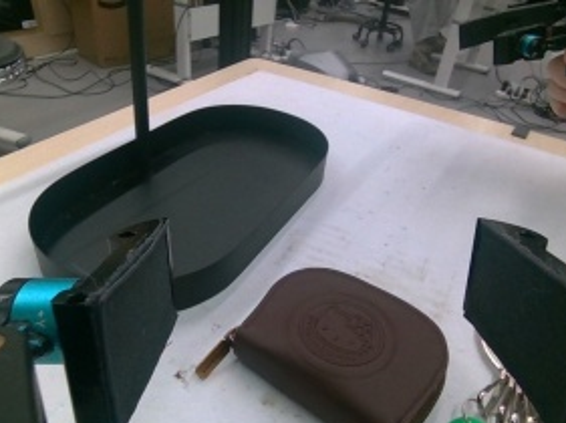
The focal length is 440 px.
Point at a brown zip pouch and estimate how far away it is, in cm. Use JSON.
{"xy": [349, 349], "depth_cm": 23.2}
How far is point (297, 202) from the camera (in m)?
0.367
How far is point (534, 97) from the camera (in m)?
2.614
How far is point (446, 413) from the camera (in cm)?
24.0
